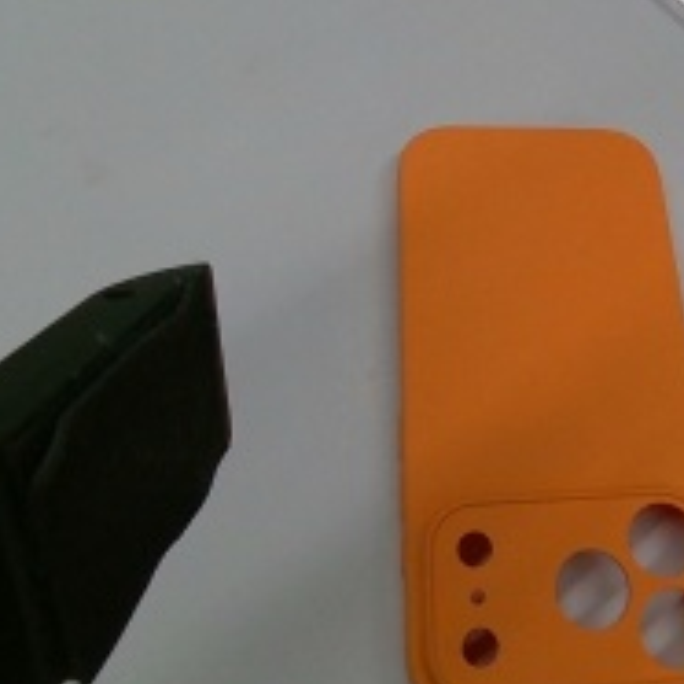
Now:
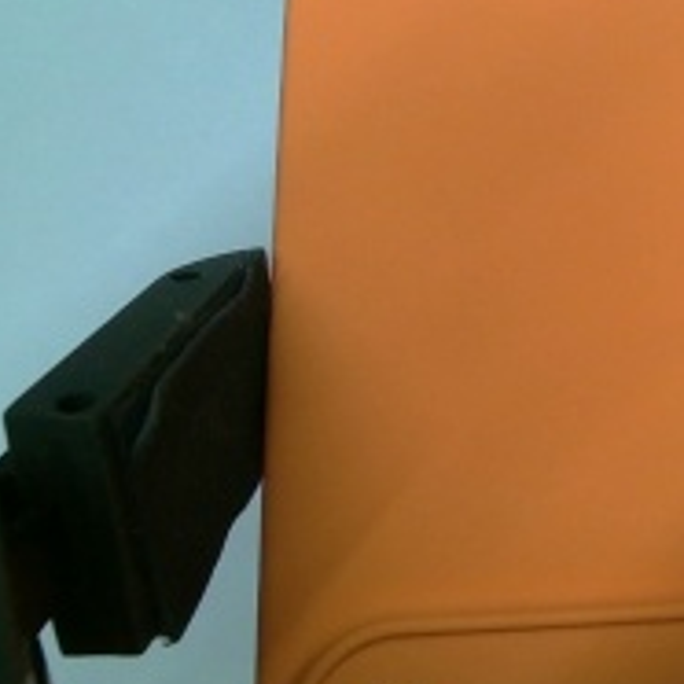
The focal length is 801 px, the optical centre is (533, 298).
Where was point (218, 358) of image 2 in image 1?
on the gripper
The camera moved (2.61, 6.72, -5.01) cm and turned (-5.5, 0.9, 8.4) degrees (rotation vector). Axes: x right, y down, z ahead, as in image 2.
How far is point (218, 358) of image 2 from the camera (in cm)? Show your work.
Same point in image 1: it moves with the camera, so can't triangulate
Depth ≈ 8.2 cm
